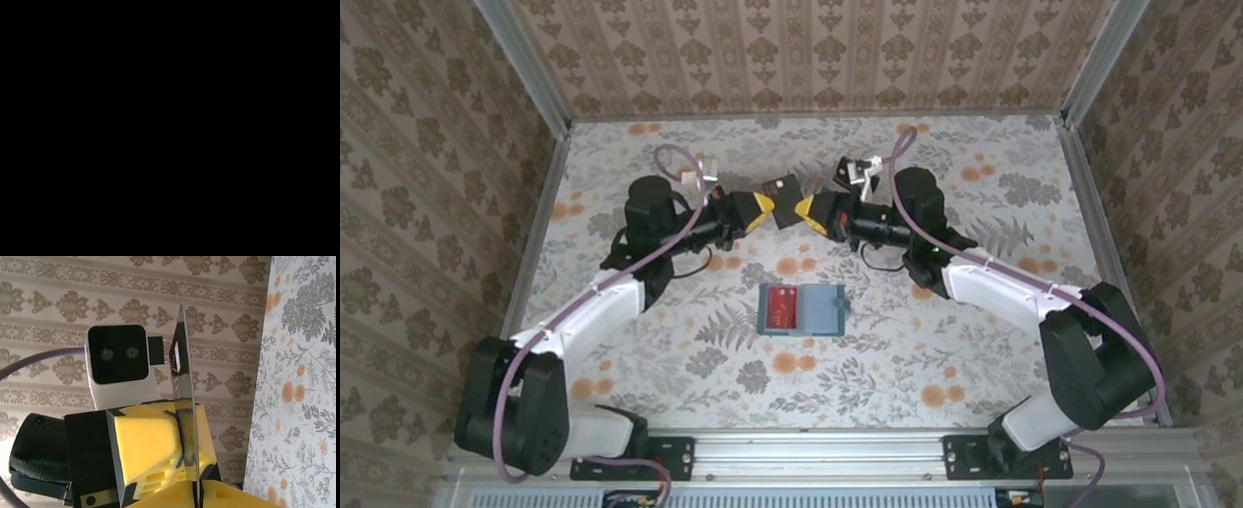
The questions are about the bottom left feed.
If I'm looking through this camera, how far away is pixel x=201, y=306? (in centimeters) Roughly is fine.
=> Maybe 67 cm.
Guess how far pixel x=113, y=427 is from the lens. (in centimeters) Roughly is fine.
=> It's 15 cm away.
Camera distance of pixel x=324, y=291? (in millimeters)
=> 407 mm or so.
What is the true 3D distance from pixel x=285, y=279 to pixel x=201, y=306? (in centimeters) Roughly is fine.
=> It's about 21 cm.
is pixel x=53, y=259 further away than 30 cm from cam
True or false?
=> true
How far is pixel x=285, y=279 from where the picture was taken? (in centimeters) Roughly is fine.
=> Depth: 53 cm.
